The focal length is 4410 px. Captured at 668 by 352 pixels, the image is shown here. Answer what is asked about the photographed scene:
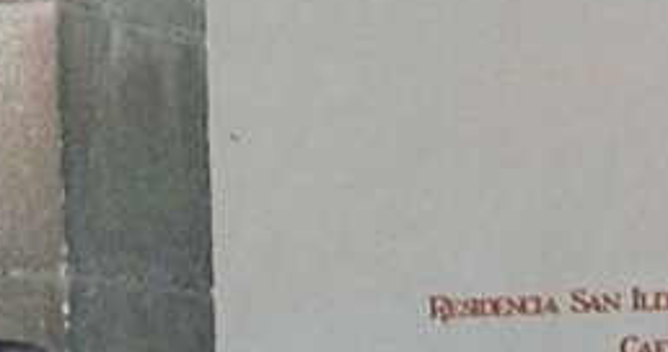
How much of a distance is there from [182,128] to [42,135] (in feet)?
1.62

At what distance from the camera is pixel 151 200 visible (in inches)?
370

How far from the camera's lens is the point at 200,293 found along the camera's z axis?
9574 mm

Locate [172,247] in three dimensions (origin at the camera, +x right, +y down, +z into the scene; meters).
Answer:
(-0.35, 0.15, 9.45)

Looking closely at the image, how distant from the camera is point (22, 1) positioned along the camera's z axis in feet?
30.2

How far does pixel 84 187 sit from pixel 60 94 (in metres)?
0.20

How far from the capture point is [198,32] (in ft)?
31.7

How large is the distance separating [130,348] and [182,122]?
55 cm

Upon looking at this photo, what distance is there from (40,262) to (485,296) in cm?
271

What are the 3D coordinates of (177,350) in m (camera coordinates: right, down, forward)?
(-0.34, 0.37, 9.46)

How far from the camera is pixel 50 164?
29.9 feet

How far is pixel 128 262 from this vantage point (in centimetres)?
930

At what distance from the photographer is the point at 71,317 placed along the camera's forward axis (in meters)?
9.09

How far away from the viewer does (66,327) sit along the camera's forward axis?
908 cm

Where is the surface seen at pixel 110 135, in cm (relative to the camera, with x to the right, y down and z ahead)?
(-47, -8, 926)

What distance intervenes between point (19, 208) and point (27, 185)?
0.05 meters

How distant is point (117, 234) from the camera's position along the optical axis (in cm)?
927
